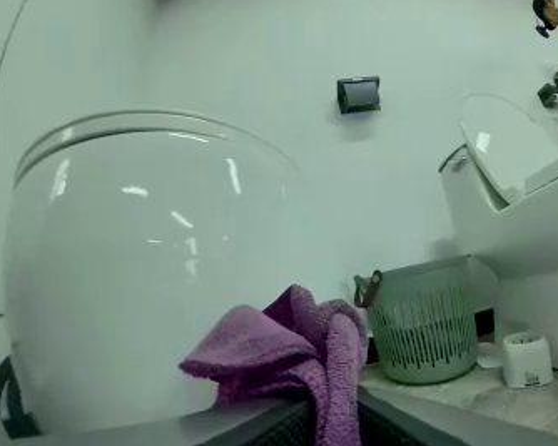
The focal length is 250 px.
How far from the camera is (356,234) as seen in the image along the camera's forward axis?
0.907 metres

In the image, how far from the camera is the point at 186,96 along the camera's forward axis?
1.257m

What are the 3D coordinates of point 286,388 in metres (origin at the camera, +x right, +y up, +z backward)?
(0.001, -0.065, -0.087)

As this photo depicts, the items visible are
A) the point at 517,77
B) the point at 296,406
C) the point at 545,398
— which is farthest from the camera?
the point at 517,77

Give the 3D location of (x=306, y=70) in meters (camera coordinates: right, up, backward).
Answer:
(0.109, 0.744, -1.159)

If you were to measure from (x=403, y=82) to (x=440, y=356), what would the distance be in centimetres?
117.3

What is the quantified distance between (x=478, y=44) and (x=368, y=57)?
0.720 meters

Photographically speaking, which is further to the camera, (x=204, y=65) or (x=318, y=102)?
(x=204, y=65)

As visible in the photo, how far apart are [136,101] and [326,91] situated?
1.037m

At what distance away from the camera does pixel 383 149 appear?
97.2 cm

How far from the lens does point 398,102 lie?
1019 millimetres

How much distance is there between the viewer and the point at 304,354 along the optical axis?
9.4 cm

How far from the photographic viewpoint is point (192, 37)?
1397 millimetres

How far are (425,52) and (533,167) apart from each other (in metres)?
0.967

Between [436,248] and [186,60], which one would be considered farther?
[186,60]

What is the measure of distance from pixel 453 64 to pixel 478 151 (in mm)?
890

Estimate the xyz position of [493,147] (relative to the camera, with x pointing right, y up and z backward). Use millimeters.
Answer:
(568, 228, -531)

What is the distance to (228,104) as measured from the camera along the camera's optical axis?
118.7 centimetres

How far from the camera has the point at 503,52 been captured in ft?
3.286

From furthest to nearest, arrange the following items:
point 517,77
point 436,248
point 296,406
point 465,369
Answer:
point 517,77 > point 436,248 > point 465,369 > point 296,406

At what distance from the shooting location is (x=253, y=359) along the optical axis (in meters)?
0.094

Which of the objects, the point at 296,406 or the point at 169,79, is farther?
the point at 169,79

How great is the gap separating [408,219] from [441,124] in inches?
19.46
